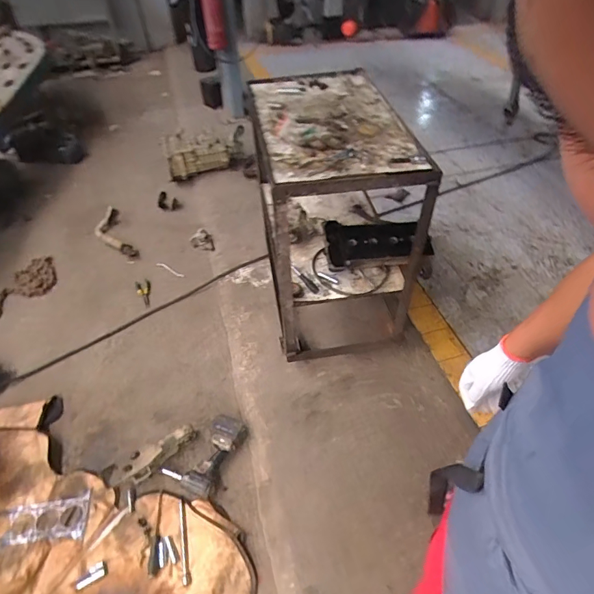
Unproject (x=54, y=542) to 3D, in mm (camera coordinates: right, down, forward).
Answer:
(-762, 773, 1316)

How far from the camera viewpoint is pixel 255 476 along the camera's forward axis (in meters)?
1.440

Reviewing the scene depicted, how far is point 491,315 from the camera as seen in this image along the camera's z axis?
1.865 metres

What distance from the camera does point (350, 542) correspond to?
4.153ft

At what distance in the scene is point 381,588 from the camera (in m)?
1.174

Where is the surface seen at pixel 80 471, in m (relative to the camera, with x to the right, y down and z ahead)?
(-0.756, 0.610, 1.465)

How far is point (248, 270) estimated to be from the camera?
81.90 inches

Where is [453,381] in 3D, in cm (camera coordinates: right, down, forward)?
(62.5, 33.5, 166.7)

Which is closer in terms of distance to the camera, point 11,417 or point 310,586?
point 310,586

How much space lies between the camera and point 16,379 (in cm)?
171.6

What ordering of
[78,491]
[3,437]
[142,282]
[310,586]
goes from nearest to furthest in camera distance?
[310,586] < [78,491] < [3,437] < [142,282]

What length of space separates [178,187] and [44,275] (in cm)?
93.3

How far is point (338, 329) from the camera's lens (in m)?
1.841

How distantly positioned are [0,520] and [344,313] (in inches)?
57.88

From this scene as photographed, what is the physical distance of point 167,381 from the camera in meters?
1.704

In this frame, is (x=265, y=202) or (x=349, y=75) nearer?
(x=349, y=75)

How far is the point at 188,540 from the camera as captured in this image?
1.305 m

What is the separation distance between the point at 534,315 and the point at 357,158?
72.1cm

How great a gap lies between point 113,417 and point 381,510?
1.006 m

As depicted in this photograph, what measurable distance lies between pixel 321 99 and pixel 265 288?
35.57 inches

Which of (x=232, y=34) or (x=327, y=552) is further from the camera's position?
(x=232, y=34)

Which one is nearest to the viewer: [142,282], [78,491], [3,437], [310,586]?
[310,586]

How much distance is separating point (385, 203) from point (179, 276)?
1.189 metres
